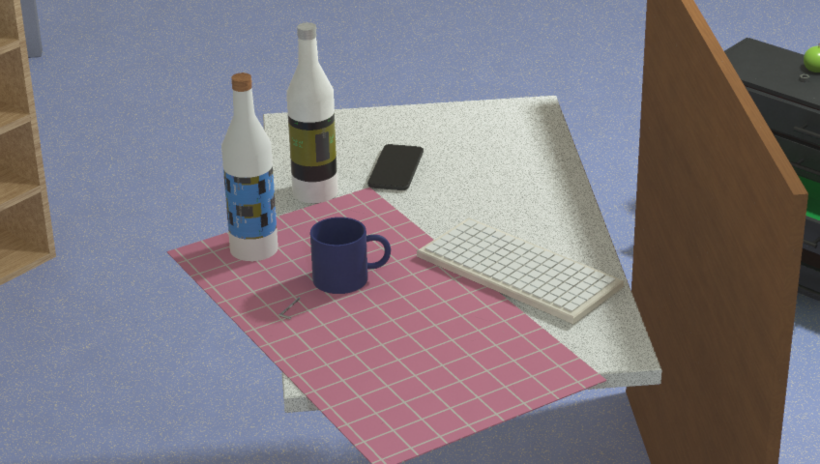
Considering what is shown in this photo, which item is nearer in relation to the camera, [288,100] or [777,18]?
[288,100]

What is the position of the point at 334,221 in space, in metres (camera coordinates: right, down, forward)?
(-0.116, -0.016, 2.753)

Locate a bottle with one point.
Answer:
(248, 179)

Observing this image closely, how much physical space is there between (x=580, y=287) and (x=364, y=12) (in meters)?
2.74

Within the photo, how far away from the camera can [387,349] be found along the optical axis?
8.519 feet

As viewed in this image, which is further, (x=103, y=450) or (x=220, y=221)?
(x=220, y=221)

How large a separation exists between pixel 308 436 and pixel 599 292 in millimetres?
1043

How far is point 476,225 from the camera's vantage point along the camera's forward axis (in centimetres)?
285.7

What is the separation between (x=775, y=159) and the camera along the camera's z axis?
2491 millimetres

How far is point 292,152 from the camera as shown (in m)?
2.93

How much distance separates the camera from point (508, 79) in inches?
193.01

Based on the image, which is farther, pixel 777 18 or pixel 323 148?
pixel 777 18

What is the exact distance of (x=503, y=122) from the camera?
3199 millimetres

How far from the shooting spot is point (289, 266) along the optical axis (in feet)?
9.17

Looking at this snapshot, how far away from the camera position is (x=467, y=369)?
255.0 centimetres

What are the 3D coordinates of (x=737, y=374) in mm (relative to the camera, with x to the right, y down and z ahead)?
(504, 220, 2768)

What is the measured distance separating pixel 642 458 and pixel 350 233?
3.282 ft

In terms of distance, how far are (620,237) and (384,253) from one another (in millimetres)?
1537
